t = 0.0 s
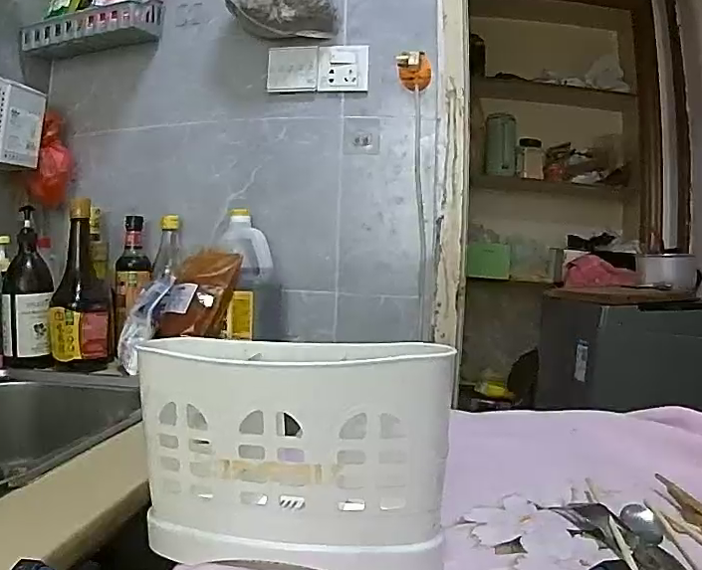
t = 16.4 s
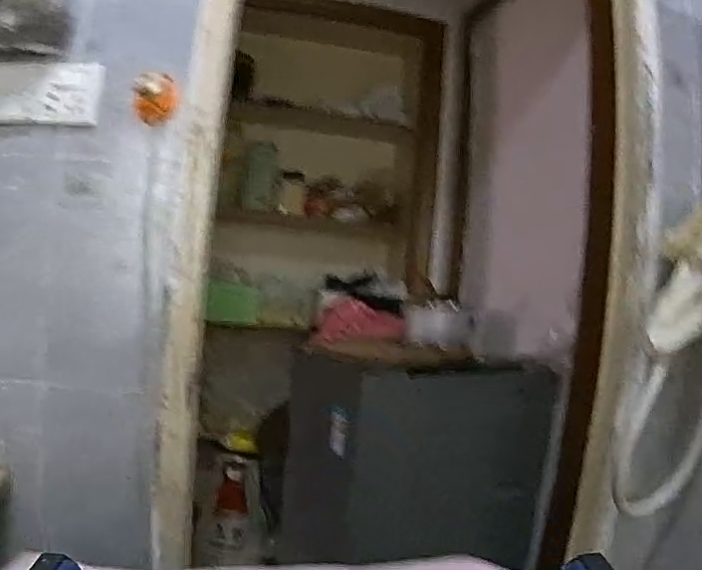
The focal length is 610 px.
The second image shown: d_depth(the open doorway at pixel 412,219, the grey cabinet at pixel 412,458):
0.965 meters
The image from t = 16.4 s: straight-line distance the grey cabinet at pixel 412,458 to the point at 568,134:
0.893 meters
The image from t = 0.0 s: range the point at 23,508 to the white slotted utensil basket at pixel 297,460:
0.214 meters
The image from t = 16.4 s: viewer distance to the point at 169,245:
0.772 meters
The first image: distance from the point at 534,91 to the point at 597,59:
0.328 meters
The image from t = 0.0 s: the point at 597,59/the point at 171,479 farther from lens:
The point at 597,59
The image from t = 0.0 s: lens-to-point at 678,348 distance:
1.285 meters
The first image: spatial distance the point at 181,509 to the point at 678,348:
1.289 meters
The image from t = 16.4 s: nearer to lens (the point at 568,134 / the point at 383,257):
The point at 568,134
